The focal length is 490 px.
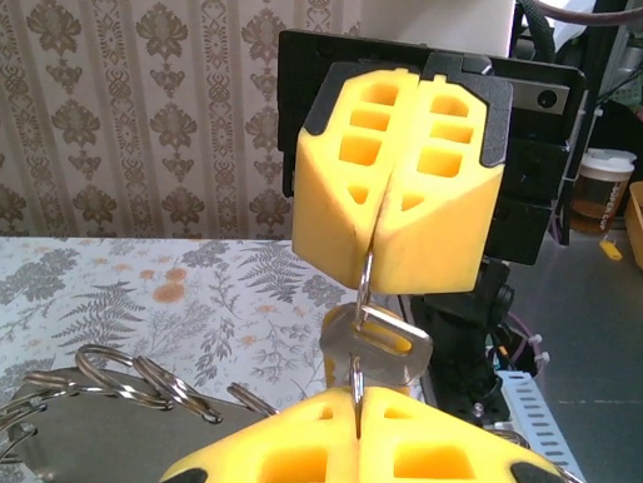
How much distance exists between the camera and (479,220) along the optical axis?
11.1cm

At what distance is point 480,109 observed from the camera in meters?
0.125

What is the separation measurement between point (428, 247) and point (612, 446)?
1.640 ft

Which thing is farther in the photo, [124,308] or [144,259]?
[144,259]

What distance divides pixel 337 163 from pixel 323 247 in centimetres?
1.9

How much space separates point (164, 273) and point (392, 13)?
23.50 inches

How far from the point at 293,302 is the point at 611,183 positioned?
547 millimetres

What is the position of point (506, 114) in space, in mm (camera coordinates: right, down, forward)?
(48, -33, 123)

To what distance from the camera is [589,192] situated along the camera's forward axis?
2.559 ft

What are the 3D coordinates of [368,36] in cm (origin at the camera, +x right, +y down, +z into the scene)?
(1.7, -7.2, 17.0)

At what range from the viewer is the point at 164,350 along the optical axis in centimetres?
56.9

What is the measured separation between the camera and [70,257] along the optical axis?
0.718m

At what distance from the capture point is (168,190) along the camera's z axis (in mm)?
797

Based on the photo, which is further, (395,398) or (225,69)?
(225,69)

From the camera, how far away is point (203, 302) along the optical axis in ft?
2.107

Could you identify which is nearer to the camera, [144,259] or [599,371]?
[599,371]

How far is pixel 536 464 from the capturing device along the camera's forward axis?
0.063 meters
